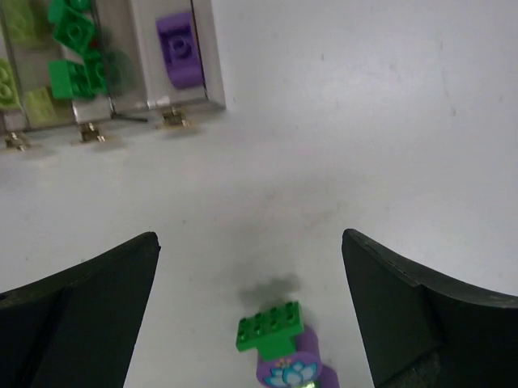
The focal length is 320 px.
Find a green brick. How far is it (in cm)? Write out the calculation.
Location: (74, 31)
Edges: (65, 45), (83, 16)
Apparent size = √((83 - 65)² + (45 - 16)²) = 34 px
Real size ≈ 3.0 cm
Distance = focal length · real size / apparent size = 320 · 3.0 / 34 = 28.2 cm
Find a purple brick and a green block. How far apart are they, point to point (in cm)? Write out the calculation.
Purple brick: at (176, 30), depth ≈ 27.3 cm
Green block: at (270, 331), depth ≈ 28.5 cm
Gap in the image plane ≈ 27.6 cm
Depth gap = 28.5 - 27.3 = 1.2 cm
Total distance = √(gap in the image plane² + depth gap²) = √(27.6² + 1.2²) = 27.6 cm
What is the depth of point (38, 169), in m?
0.337
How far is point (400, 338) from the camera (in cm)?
8.8
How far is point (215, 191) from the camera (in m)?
0.318
